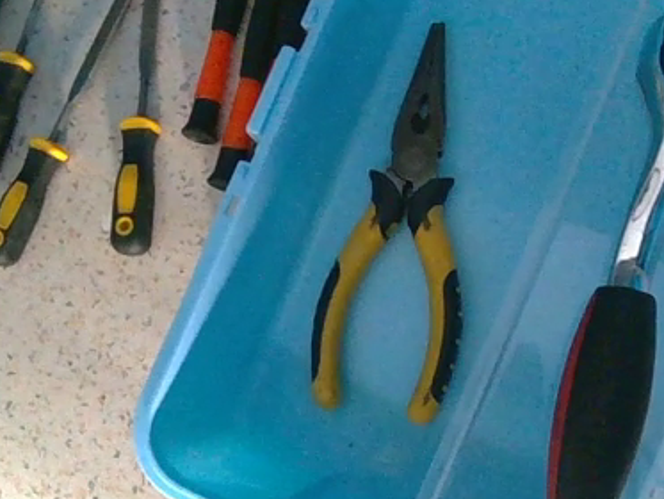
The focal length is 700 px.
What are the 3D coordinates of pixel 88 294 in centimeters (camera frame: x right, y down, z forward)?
(-11.0, 2.1, 31.7)

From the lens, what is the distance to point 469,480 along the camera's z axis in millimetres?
262

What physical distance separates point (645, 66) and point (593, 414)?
9.6cm

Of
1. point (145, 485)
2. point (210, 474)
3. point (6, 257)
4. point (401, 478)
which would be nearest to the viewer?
point (210, 474)

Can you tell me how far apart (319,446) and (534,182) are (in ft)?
0.447

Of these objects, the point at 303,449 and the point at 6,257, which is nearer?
the point at 303,449

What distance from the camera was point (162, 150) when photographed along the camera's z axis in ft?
1.059

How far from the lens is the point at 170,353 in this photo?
0.743 ft

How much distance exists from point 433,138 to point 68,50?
0.185 m

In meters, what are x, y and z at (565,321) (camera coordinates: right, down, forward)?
(0.090, 0.028, 0.266)

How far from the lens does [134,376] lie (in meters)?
0.305

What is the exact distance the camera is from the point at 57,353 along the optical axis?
12.41 inches

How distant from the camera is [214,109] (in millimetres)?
310

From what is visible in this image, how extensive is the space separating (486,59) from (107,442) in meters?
0.230

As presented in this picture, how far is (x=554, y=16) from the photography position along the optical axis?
289 millimetres

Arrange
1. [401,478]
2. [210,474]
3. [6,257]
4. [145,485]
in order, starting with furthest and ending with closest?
1. [6,257]
2. [145,485]
3. [401,478]
4. [210,474]

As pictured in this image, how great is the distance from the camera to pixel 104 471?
0.300 m

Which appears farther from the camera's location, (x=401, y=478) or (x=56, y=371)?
(x=56, y=371)

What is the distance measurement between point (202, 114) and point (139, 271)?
74 millimetres

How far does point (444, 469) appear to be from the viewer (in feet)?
0.865

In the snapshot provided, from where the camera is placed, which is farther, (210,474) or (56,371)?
(56,371)

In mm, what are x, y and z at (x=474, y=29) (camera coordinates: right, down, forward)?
(60, -91, 296)

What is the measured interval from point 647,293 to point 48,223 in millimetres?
262
